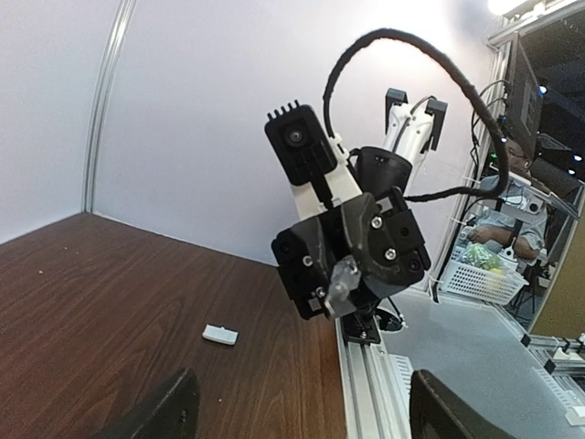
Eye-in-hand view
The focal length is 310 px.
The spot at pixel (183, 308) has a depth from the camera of 47 centimeters.
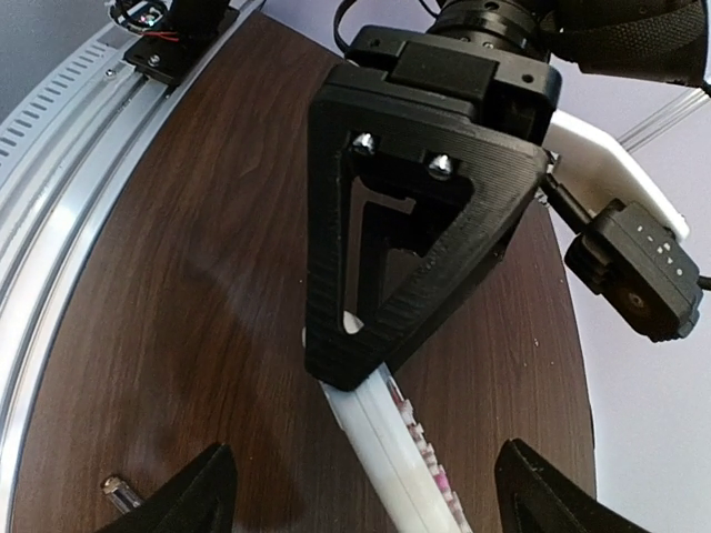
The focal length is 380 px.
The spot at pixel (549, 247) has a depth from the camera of 68 centimeters.
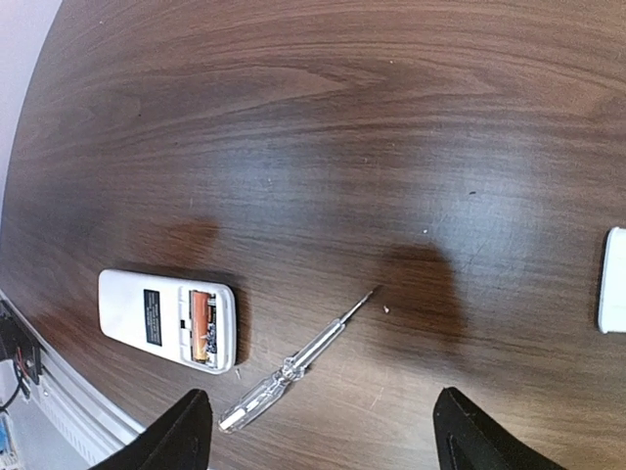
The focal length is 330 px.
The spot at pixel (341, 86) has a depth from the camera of 17 centimeters.
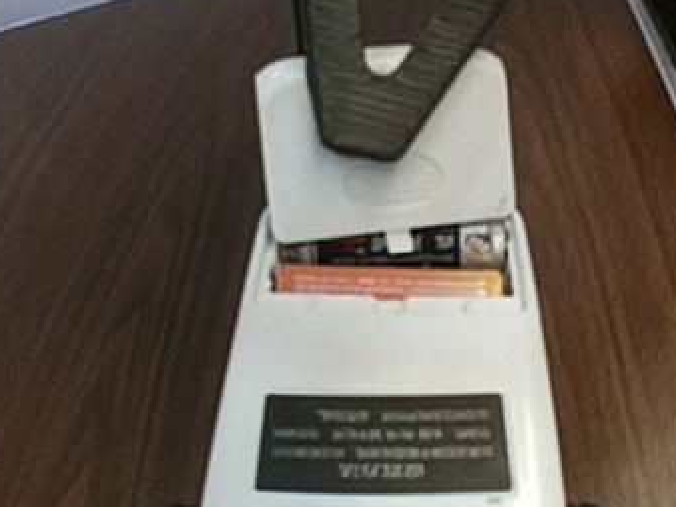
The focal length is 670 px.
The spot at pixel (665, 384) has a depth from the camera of 22 centimeters.
